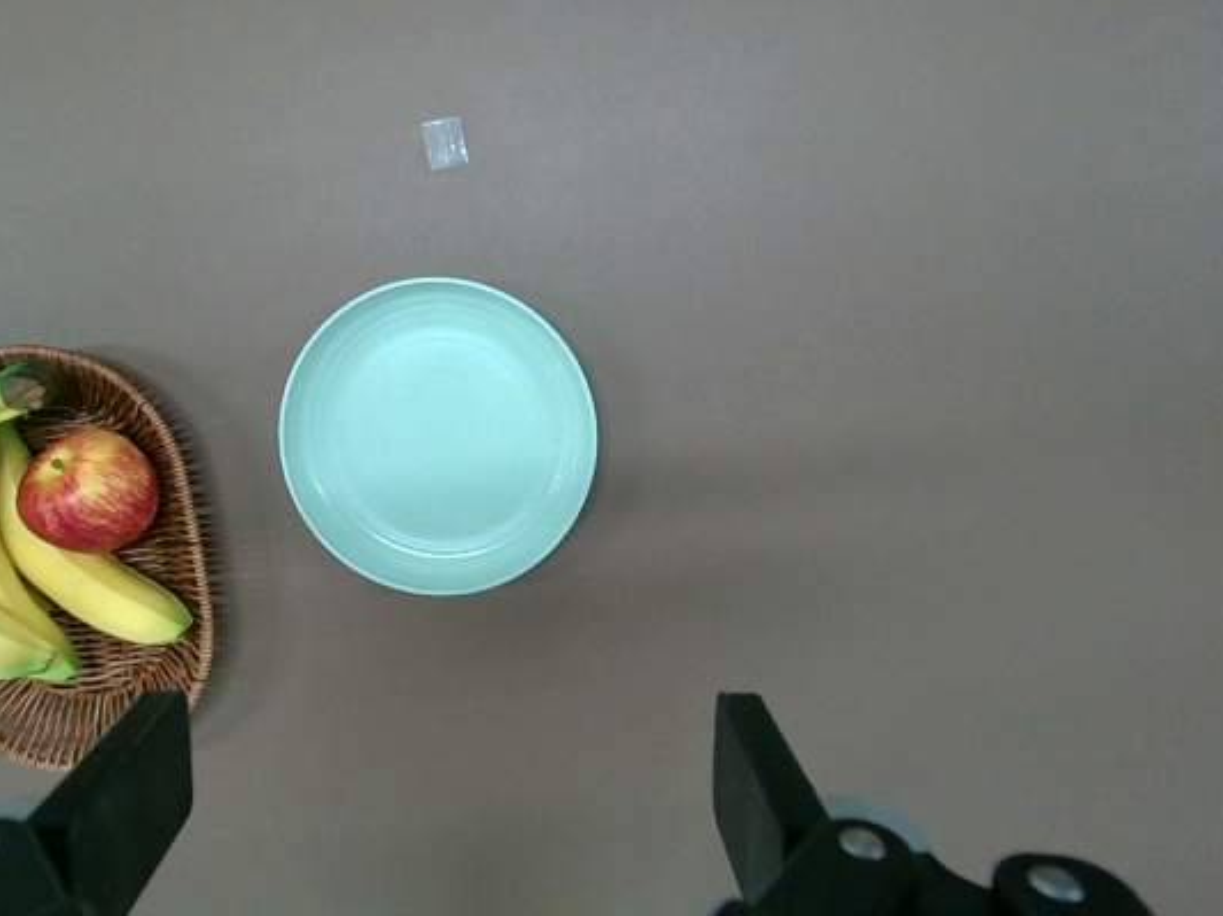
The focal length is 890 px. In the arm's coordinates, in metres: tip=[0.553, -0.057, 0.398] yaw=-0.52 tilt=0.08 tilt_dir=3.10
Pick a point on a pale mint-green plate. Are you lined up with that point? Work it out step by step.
Pale mint-green plate: pixel (437, 409)
Spot straight below the gripper: (543, 393)
Error right in the picture ≈ -0.068 m
Error up in the picture ≈ -0.010 m
Picture right, in the arm's axes = (cos(yaw), sin(yaw)) = (cos(-0.52), sin(-0.52)) = (0.868, -0.497)
Picture up, in the arm's axes = (-sin(yaw), cos(yaw)) = (0.497, 0.868)
Move = error right × picture right + error up × picture up = -0.068 × (0.868, -0.497) + (-0.010) × (0.497, 0.868) = (-0.064, 0.025) m
Goal = tip + move = (0.553, -0.057) + (-0.064, 0.025) = (0.489, -0.032) m
Length of the move = √((-0.064)² + 0.025²) = 0.069 m
Lined up (within 0.02 m)? 0.069 ≥ 0.02, so no
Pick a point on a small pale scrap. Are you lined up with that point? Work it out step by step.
Small pale scrap: pixel (441, 134)
Spot straight below the gripper: (543, 393)
Error right in the picture ≈ -0.061 m
Error up in the picture ≈ 0.161 m
Picture right, in the arm's axes = (cos(yaw), sin(yaw)) = (cos(-0.52), sin(-0.52)) = (0.868, -0.497)
Picture up, in the arm's axes = (-sin(yaw), cos(yaw)) = (0.497, 0.868)
Move = error right × picture right + error up × picture up = -0.061 × (0.868, -0.497) + 0.161 × (0.497, 0.868) = (0.027, 0.170) m
Goal = tip + move = (0.553, -0.057) + (0.027, 0.170) = (0.580, 0.113) m
Length of the move = √(0.027² + 0.170²) = 0.172 m
Lined up (within 0.02 m)? 0.172 ≥ 0.02, so no
